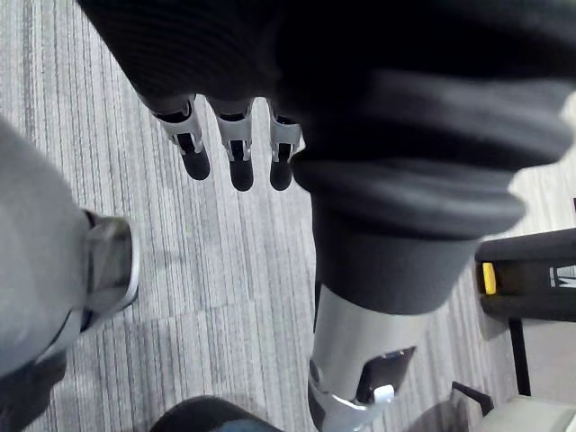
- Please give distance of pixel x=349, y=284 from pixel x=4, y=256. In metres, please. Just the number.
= 0.163
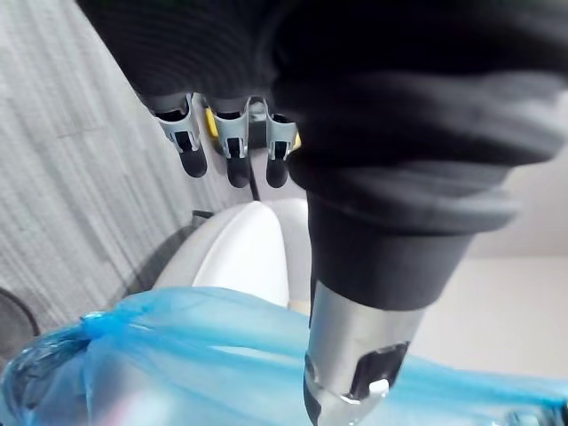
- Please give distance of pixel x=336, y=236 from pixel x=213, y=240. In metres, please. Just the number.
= 0.727
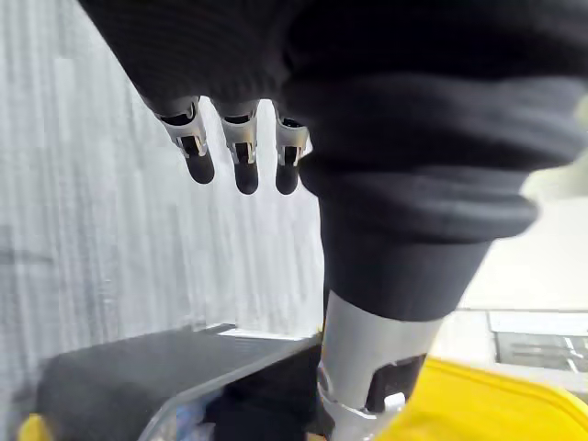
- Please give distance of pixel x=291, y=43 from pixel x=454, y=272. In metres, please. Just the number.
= 0.069
